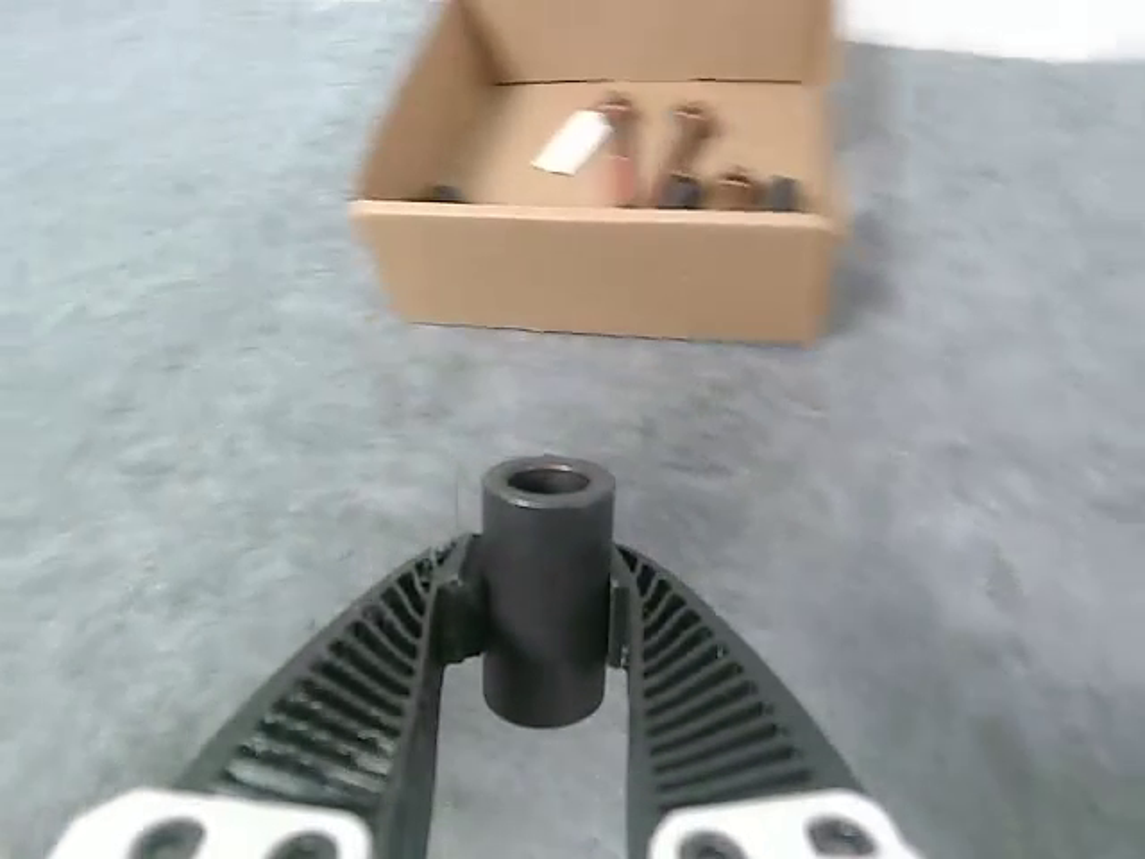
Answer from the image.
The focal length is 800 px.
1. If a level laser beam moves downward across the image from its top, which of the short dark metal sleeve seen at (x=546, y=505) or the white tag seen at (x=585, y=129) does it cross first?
The white tag
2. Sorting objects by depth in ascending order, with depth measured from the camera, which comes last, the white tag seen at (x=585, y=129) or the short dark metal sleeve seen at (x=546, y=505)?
The white tag
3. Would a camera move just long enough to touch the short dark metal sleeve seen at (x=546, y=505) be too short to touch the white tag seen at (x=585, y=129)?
Yes
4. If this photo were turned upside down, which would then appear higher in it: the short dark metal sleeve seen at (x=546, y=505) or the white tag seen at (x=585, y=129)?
The short dark metal sleeve
